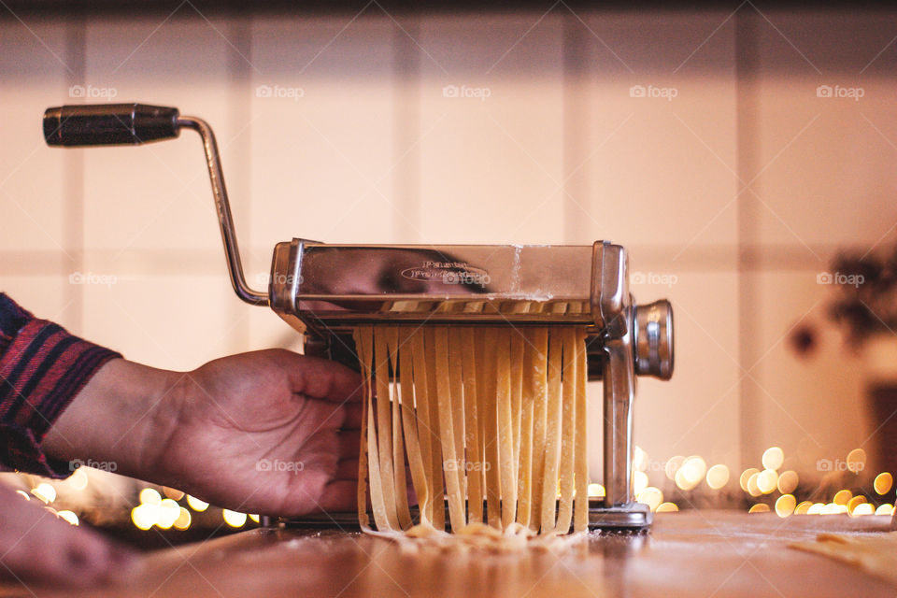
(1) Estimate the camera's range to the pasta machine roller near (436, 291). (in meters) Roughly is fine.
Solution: 0.60 meters
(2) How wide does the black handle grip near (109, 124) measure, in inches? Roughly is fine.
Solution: 1 inch
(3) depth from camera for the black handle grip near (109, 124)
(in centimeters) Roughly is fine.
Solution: 67 centimeters
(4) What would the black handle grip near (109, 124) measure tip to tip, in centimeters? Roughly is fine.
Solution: 8 centimeters
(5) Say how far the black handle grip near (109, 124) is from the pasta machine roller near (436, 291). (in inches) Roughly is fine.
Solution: 9 inches
